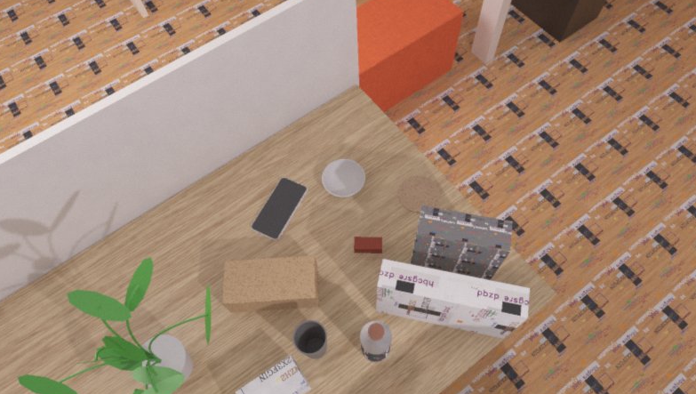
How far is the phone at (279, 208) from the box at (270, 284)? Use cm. 21.8
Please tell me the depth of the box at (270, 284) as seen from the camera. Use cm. 104.0
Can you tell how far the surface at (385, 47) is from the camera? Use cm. 214.7
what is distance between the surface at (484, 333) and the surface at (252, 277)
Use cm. 50.0
